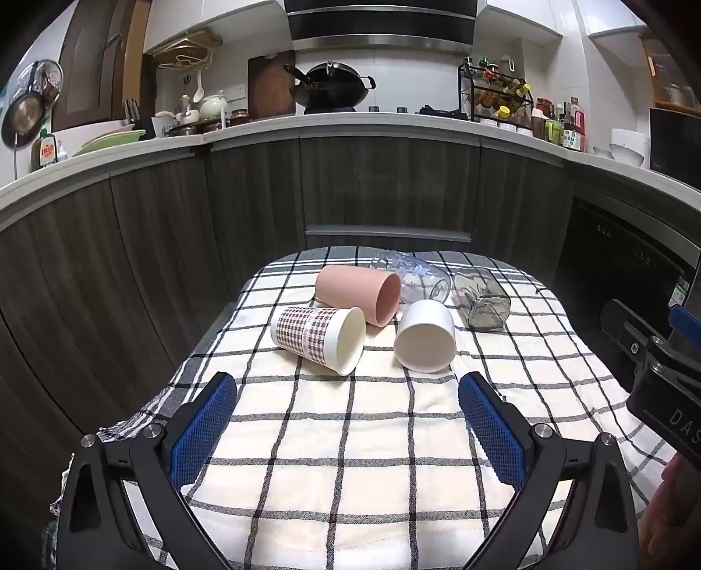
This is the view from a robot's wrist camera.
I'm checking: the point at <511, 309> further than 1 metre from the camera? No.
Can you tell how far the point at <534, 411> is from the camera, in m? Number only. 0.220
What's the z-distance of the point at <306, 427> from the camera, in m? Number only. 0.226
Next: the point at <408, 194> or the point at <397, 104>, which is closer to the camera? point at <408, 194>
